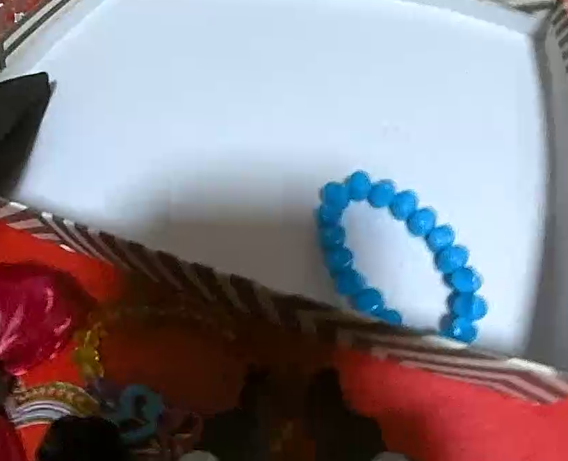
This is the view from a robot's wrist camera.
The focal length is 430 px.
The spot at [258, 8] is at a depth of 10 inches.
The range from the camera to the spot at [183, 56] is 9 inches.
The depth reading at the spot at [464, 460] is 4 inches.
